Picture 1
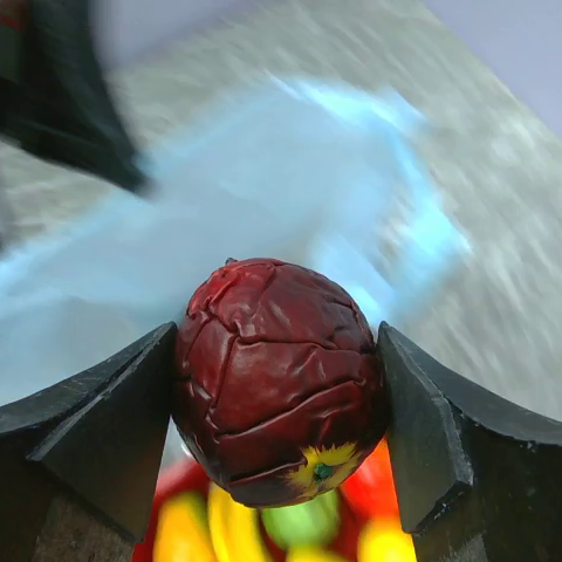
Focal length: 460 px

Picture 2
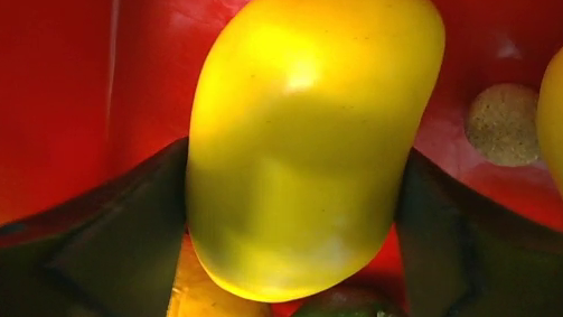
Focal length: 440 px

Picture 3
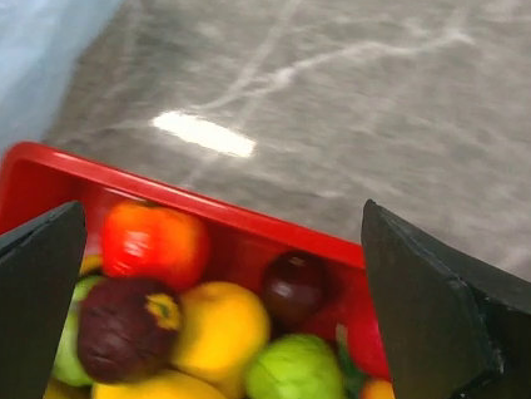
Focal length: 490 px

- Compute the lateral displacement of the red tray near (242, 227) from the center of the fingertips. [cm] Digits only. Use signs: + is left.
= -0.8
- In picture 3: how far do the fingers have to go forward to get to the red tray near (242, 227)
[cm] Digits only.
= 8.7
